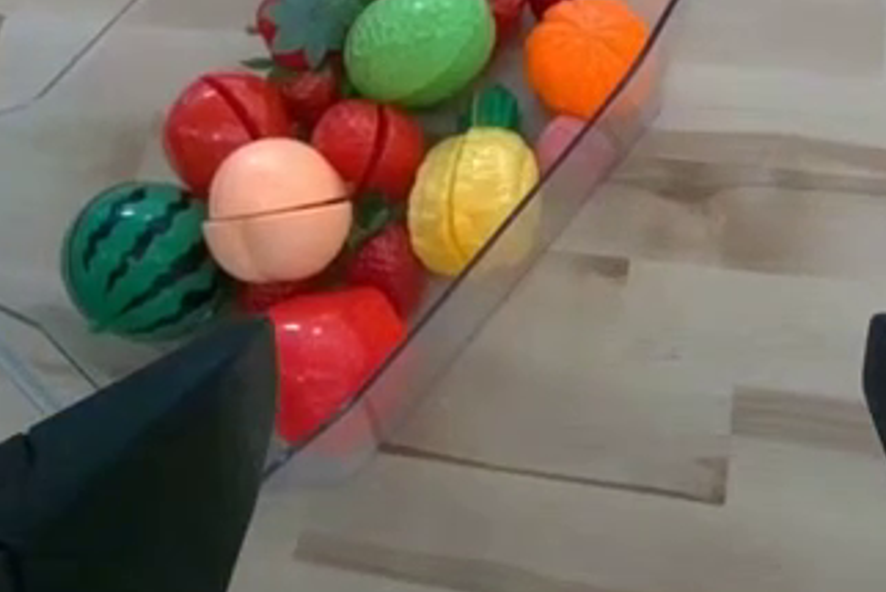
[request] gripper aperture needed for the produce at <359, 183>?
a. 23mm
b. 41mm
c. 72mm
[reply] b. 41mm
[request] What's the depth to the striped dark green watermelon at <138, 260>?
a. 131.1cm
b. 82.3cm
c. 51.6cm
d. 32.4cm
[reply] d. 32.4cm
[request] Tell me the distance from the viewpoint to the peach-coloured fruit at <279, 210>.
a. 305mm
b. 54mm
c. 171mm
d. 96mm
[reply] a. 305mm
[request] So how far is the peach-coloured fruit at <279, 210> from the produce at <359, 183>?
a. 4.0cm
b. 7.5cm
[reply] a. 4.0cm
